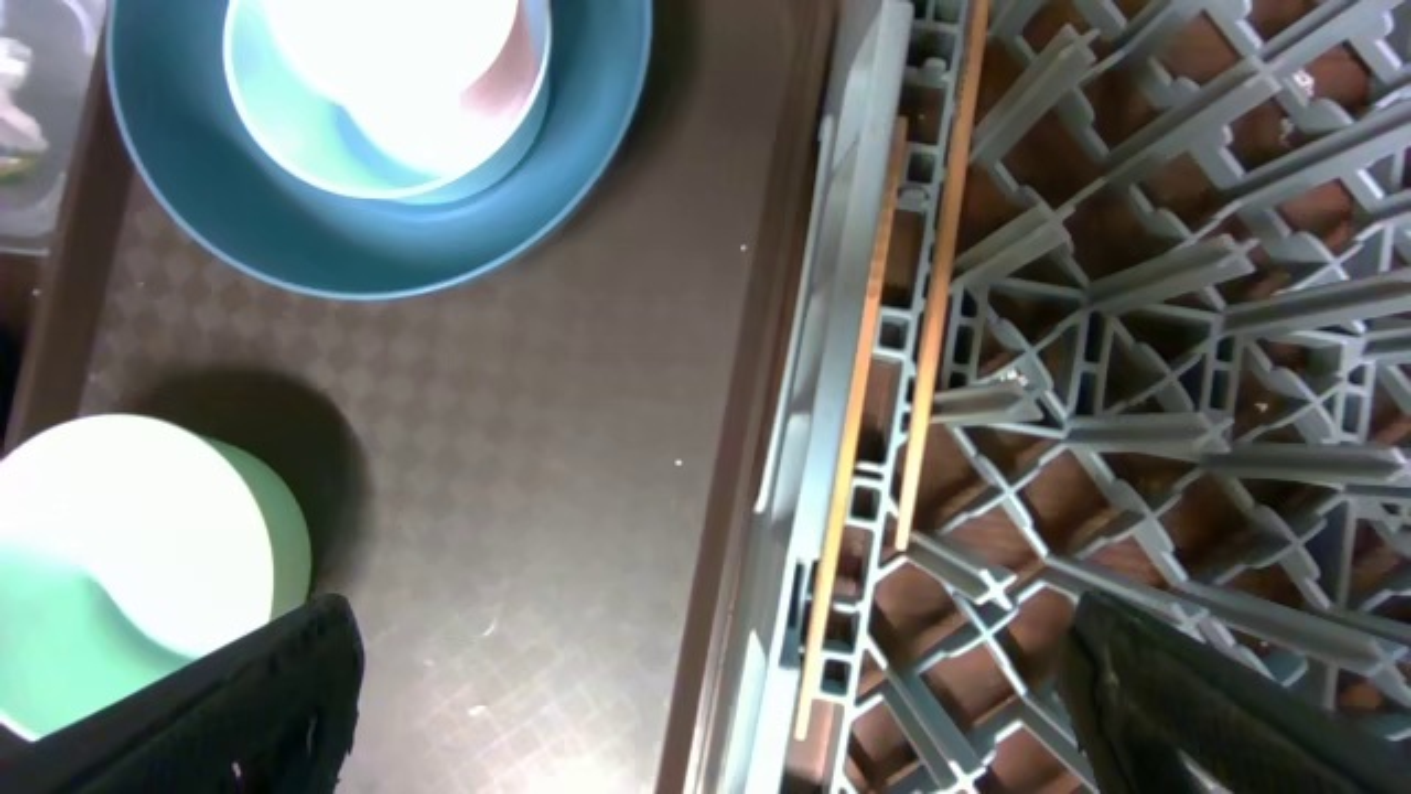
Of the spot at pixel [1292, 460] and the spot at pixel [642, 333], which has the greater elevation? the spot at pixel [1292, 460]
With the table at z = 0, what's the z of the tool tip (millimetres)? about 196 millimeters
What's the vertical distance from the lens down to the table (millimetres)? about 293 millimeters
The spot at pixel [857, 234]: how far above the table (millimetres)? about 96 millimeters
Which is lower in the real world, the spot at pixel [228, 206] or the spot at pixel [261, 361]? the spot at pixel [261, 361]
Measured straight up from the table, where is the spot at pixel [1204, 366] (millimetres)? about 17 millimeters
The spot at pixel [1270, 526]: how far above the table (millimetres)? about 19 millimeters
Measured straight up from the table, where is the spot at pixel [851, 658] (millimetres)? about 16 millimeters
